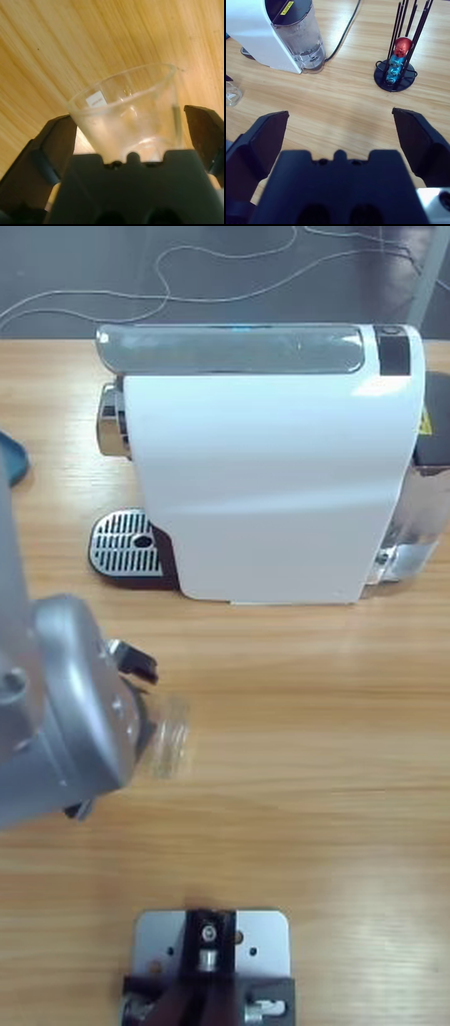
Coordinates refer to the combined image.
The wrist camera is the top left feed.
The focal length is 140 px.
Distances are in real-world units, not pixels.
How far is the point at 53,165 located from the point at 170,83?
0.393 ft

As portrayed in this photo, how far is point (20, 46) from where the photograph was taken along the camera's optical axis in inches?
4.43

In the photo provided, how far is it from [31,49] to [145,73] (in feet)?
0.302

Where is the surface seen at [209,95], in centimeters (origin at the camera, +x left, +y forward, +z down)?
(-10.8, 14.3, -1.9)

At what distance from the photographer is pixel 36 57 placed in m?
0.116

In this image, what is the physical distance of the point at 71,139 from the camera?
10.8cm

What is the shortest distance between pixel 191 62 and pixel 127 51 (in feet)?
0.208

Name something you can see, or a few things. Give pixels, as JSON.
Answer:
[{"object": "small clear glass tumbler", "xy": [128, 114]}]

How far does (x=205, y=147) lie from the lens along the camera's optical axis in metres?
0.081

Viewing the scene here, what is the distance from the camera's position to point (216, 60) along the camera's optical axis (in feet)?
0.428

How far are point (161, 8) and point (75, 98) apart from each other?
104 millimetres

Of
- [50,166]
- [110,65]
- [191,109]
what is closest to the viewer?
[50,166]

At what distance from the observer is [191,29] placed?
119 mm

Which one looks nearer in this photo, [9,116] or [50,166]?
[50,166]

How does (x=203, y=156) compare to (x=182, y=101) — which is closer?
(x=203, y=156)

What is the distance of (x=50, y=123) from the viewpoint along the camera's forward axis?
9.3cm

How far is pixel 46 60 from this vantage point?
0.385ft

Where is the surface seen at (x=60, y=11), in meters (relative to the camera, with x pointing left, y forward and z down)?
(0.037, 0.108, -0.072)
